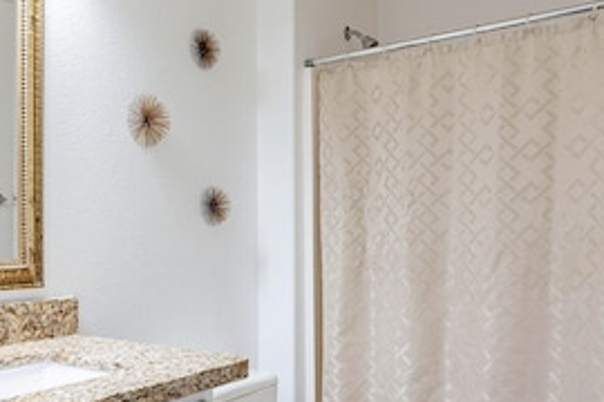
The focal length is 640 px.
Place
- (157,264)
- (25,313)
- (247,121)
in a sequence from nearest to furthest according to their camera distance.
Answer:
(25,313)
(157,264)
(247,121)

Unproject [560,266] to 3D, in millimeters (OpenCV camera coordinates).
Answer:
(714, 197, 1976)

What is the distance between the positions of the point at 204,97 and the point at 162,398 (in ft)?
4.06

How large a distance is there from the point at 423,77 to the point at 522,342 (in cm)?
88

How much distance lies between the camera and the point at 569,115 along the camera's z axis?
1.99 meters

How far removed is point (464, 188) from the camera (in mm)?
2116

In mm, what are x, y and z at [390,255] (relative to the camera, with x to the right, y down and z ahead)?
(275, 189, 2204)

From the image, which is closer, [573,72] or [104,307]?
[104,307]

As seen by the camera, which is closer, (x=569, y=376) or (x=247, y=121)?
(x=569, y=376)

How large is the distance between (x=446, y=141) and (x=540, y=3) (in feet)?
2.89

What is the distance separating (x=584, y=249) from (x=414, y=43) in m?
0.82

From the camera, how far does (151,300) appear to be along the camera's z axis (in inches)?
71.4

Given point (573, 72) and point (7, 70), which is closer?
point (7, 70)

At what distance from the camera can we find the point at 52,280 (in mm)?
1520

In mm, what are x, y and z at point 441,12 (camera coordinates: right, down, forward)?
(547, -775, 2862)

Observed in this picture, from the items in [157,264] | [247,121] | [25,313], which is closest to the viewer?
[25,313]

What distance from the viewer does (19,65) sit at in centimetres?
147

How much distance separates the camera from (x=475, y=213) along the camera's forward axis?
82.5 inches

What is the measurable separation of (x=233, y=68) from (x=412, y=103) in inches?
24.1

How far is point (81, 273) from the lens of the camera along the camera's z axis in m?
1.60

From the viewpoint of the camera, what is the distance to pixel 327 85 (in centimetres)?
234

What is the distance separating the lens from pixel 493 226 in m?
2.07

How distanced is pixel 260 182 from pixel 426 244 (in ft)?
2.03
